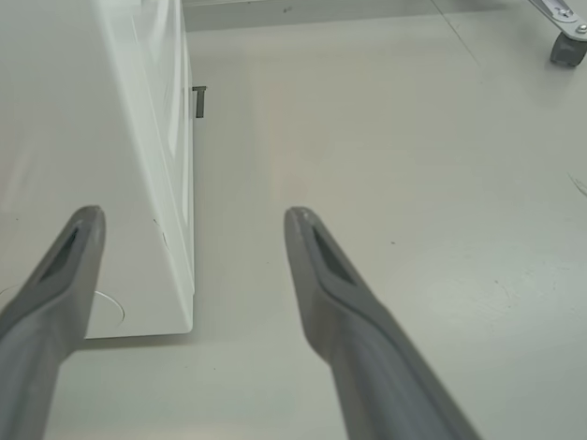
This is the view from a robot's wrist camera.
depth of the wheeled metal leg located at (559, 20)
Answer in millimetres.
740 millimetres

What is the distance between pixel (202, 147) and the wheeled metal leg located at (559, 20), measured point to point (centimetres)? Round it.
54 centimetres

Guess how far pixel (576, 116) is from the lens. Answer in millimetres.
677 millimetres

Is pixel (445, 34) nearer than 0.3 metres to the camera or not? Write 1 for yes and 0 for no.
0

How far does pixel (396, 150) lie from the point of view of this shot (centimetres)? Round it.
63 centimetres

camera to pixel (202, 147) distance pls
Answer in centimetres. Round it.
62 centimetres

